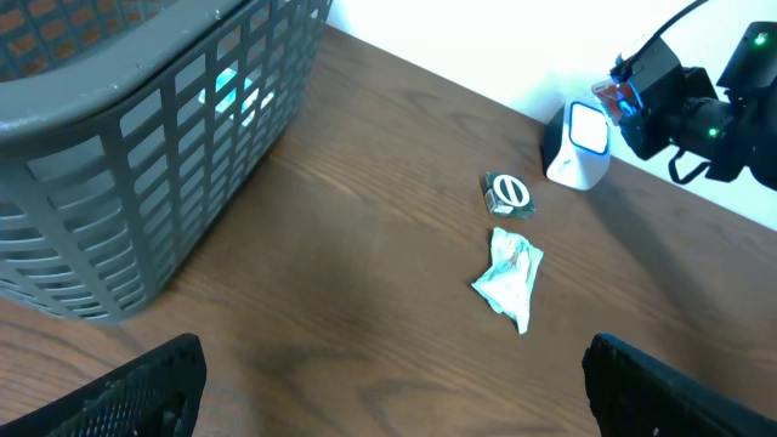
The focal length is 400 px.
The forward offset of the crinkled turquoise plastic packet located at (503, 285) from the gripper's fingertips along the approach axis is 11.6 in.
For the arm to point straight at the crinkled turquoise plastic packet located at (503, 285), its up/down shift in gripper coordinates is 7.5 in down.
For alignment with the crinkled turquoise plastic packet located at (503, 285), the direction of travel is right.
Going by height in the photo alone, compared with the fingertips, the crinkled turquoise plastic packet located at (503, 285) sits higher.
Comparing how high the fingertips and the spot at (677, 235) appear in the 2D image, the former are lower.
